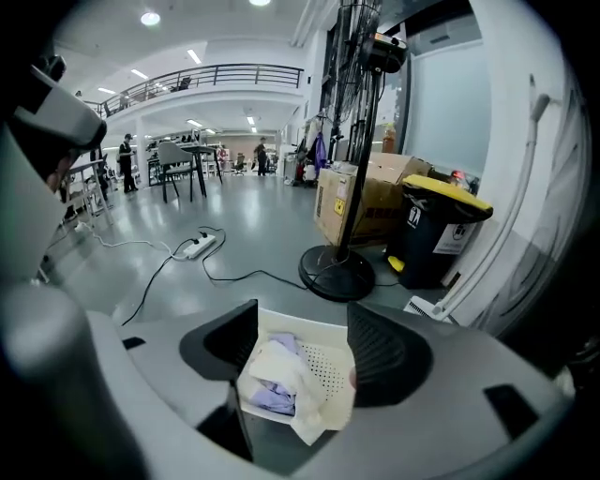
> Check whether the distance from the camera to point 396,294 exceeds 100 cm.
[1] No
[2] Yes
1
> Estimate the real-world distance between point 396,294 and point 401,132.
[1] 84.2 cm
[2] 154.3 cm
2
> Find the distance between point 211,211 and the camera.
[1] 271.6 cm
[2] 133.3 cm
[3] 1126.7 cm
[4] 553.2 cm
2
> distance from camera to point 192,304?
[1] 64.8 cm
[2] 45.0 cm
2
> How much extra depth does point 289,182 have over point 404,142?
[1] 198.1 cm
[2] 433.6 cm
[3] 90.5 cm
1
